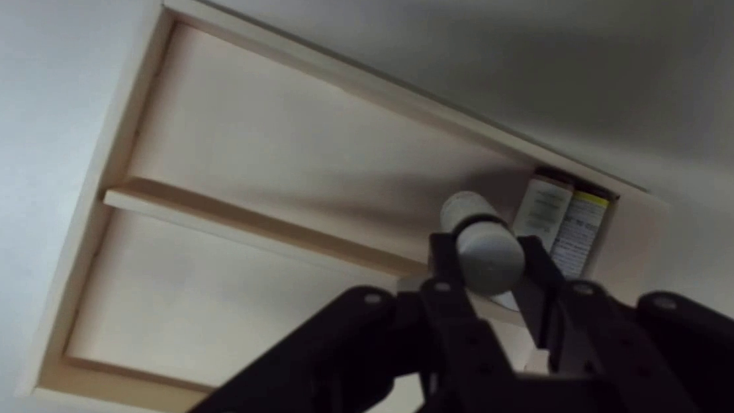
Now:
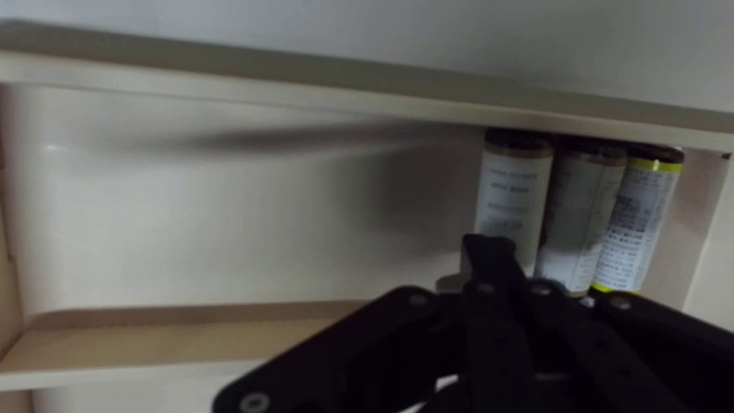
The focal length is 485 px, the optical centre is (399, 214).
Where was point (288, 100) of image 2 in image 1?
[345, 74]
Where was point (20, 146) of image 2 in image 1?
[174, 65]
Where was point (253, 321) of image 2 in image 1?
[272, 230]
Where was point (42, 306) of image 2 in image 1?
[140, 172]
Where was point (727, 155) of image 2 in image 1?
[619, 198]
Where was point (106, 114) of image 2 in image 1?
[230, 61]
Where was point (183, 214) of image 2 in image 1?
[252, 139]
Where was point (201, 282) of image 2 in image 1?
[247, 190]
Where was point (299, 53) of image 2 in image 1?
[354, 61]
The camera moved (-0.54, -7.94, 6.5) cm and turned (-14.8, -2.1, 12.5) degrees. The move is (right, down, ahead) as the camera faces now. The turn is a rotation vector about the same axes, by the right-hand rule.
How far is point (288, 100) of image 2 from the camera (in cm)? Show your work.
In image 1: (345, 74)
Lens distortion: small
Without the rotation = (345, 74) rotated by (14.8, 2.1, -12.5) degrees = (311, -58)
Parallax in y = -58 - 100 = -158 px
Pixels from centre = -58 - 214 = -272 px
Depth = (focal length * move down - pixels from centre * move ahead) / parallax = (485 * (-7.94) - (-272) * 6.5) / (-158) = (-3850.9 - (-1768)) / (-158) = -2082.9 / (-158) = 13.2 cm
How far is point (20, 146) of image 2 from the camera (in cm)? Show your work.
In image 1: (174, 65)
Lens distortion: small
Without the rotation = (174, 65) rotated by (14.8, 2.1, -12.5) degrees = (129, -23)
Parallax in y = -23 - 146 = -169 px
Pixels from centre = -23 - 214 = -237 px
Depth = (focal length * move down - pixels from centre * move ahead) / parallax = (485 * (-7.94) - (-237) * 6.5) / (-169) = (-3850.9 - (-1540.5)) / (-169) = -2310.4 / (-169) = 13.7 cm
